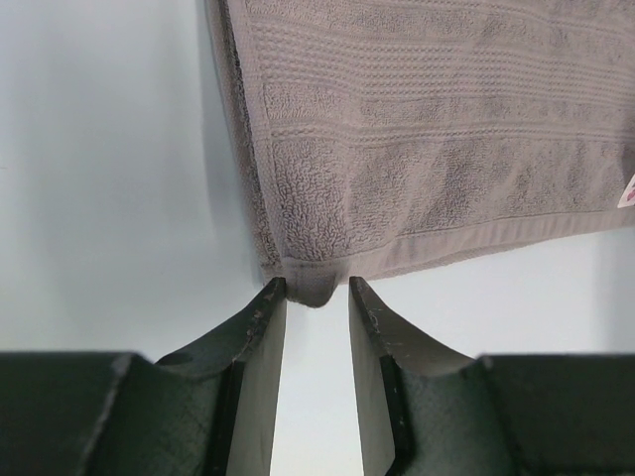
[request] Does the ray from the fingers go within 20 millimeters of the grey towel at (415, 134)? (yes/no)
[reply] no
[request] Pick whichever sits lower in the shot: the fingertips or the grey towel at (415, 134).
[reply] In the shot, the fingertips appear lower than the grey towel at (415, 134).
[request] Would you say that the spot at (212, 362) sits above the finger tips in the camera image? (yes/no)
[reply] No.
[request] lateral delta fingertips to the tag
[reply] Measured left/right from the fingertips, the tag sits 237 millimeters to the right.
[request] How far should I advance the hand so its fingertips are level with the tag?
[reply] The axial distance from the jaws to the tag is 121 millimeters.
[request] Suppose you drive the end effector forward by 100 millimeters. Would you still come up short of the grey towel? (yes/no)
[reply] no
